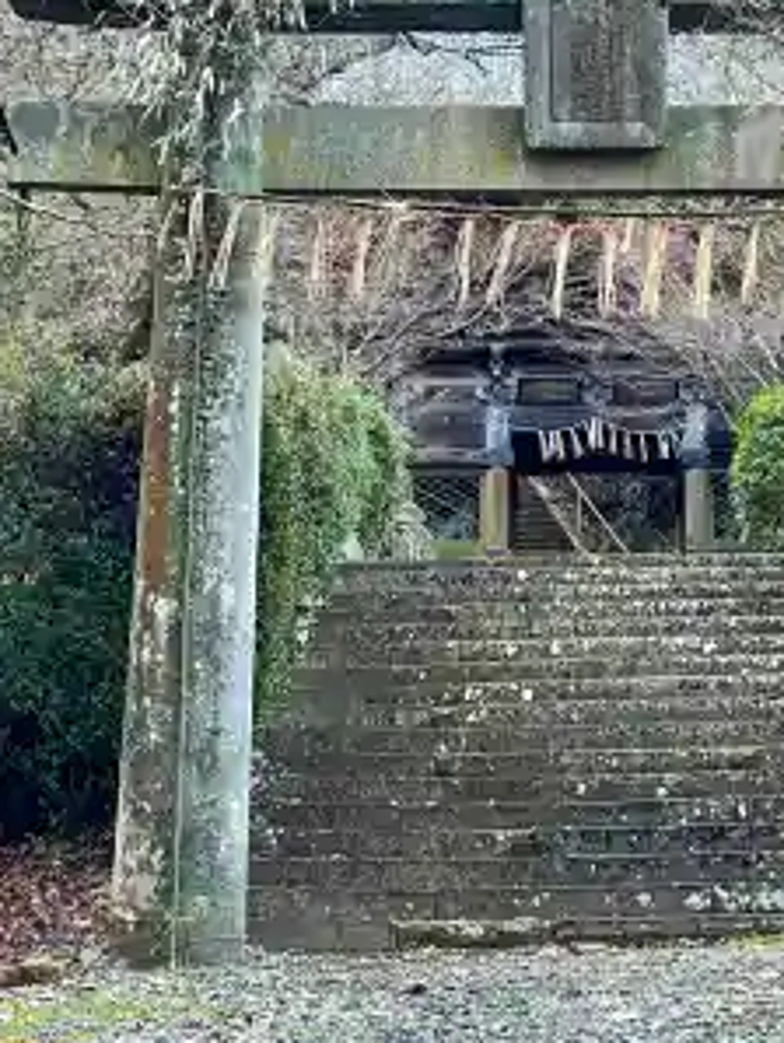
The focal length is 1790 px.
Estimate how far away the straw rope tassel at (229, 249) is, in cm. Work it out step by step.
Edges: (241, 200), (218, 288)
Real size ≈ 37.6 cm
Size in the image = √((241 - 218)² + (288 - 200)²) = 91 px
Depth = focal length · real size / size in the image = 1790 · 37.6 / 91 = 739.6 cm
